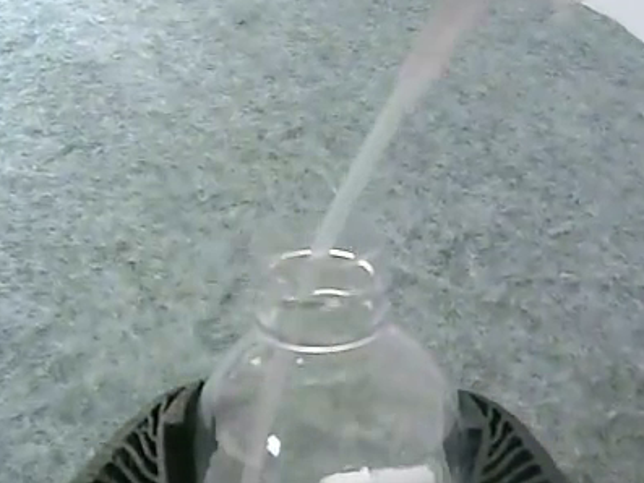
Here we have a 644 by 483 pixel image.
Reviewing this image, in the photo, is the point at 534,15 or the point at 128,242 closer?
the point at 128,242

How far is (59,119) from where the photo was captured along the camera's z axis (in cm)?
33.4

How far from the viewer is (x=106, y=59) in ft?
1.188

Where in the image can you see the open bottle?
[320,406]

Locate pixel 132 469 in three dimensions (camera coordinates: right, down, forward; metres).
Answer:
(-0.026, 0.032, 0.103)

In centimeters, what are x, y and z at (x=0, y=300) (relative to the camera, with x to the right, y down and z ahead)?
(-11.7, 2.2, 27.5)

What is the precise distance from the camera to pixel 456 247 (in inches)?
11.87

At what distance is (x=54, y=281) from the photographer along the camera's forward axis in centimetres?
28.1

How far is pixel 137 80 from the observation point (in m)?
0.354

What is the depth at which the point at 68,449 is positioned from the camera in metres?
0.242

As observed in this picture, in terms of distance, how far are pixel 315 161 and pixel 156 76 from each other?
0.302ft

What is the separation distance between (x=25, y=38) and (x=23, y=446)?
213mm

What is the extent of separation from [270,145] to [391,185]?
0.058 meters

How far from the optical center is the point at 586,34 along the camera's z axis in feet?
1.334

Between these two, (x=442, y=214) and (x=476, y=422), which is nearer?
(x=476, y=422)

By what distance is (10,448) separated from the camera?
0.792 feet

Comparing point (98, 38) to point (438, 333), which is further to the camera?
point (98, 38)

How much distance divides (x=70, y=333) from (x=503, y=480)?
8.03 inches
